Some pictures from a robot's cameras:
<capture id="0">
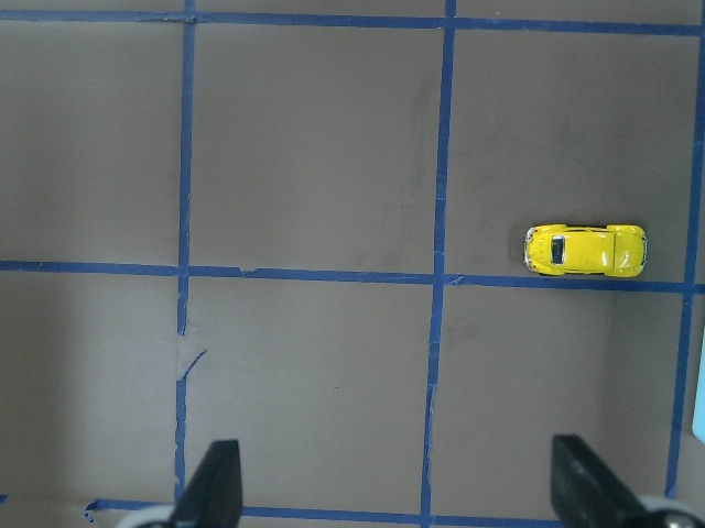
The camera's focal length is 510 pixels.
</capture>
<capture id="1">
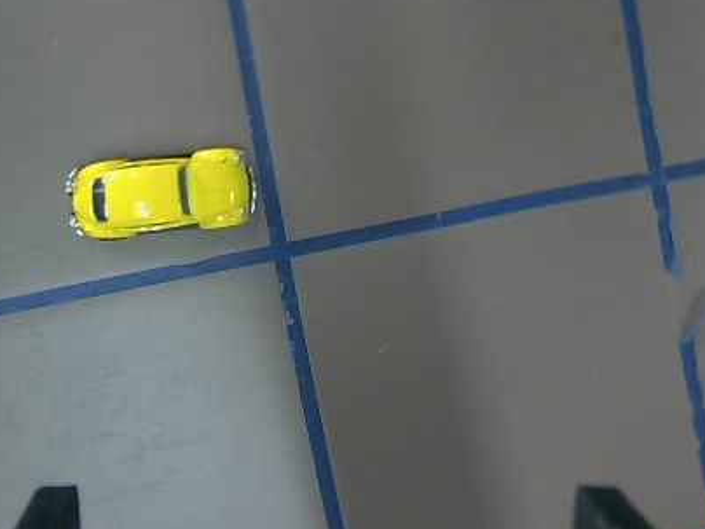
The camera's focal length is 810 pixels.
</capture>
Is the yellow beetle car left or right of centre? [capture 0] right
